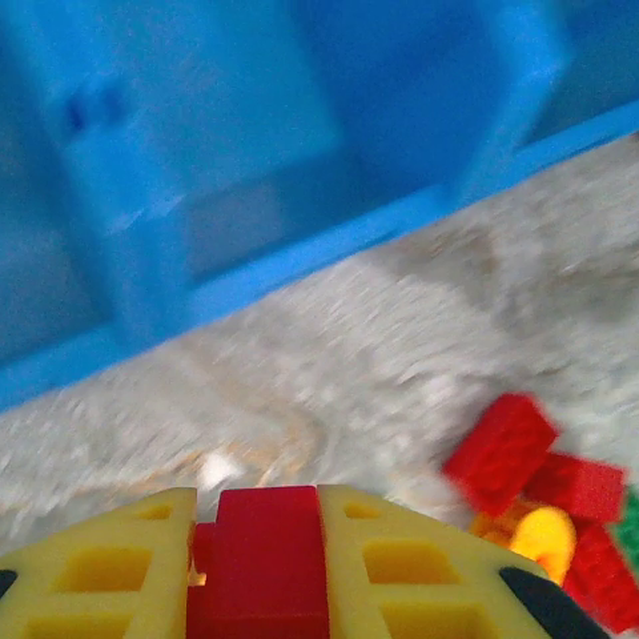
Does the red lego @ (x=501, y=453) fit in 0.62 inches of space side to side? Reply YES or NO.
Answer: NO
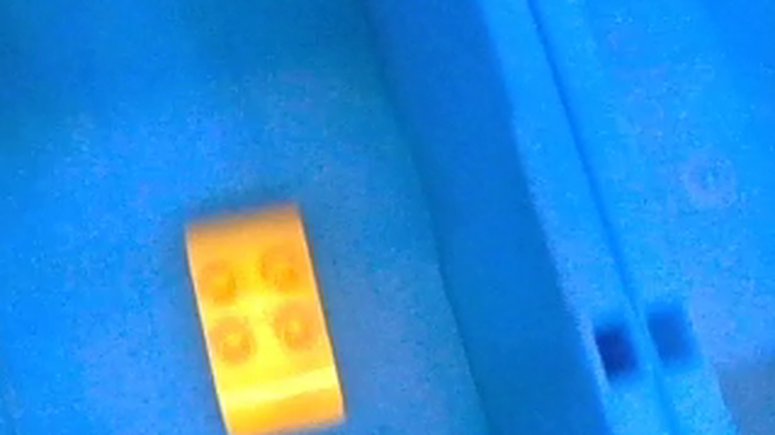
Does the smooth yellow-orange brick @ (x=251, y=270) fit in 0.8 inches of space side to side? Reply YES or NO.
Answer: NO
